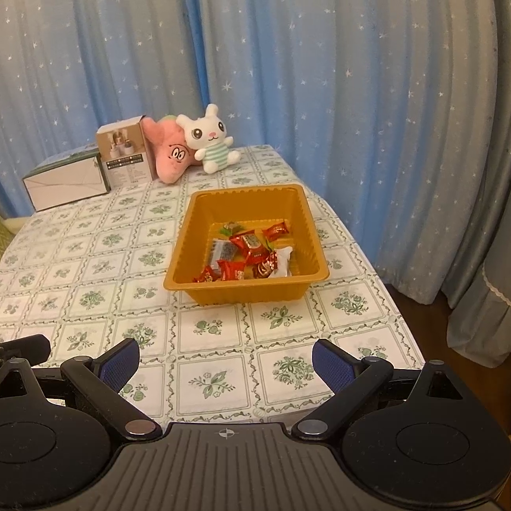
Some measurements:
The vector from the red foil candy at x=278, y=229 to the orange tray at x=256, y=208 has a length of 0.08 meters.
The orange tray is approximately 0.22 meters in width.
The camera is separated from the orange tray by 0.58 meters.
